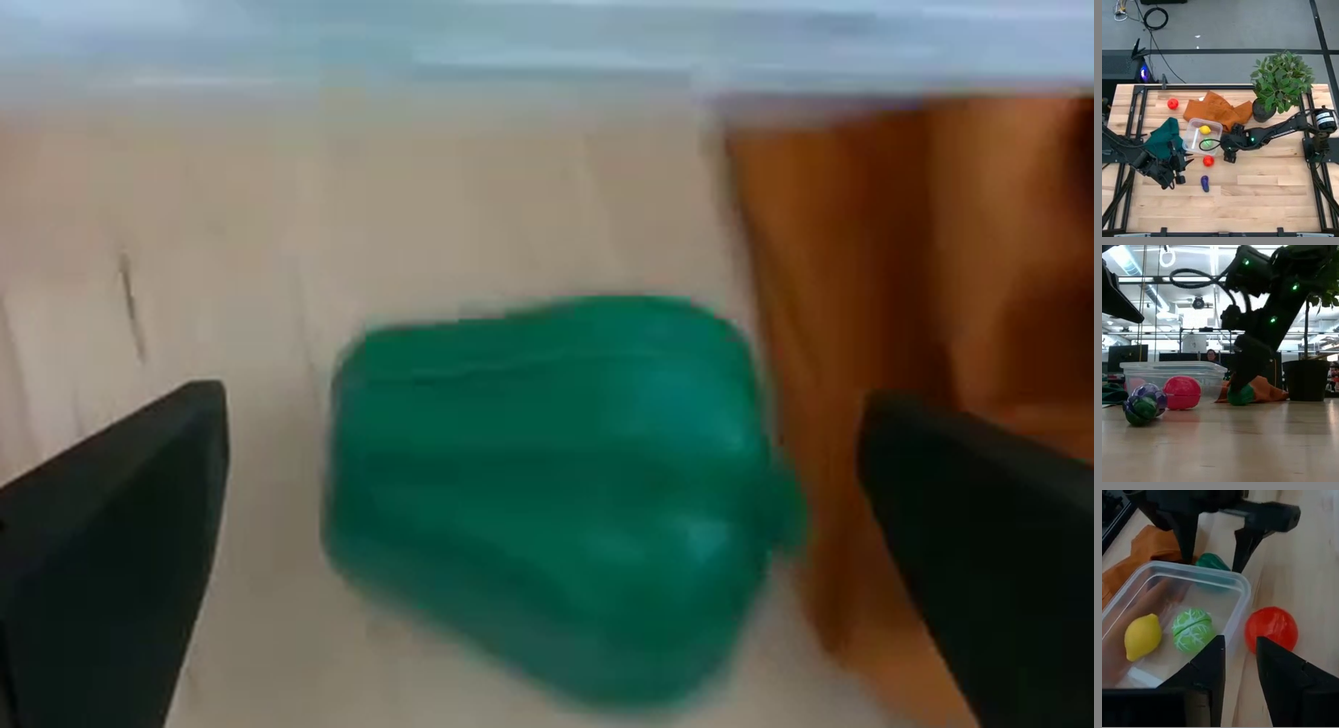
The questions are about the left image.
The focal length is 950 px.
The real width of the green pepper located at (563, 497) is roughly 5.4 cm.
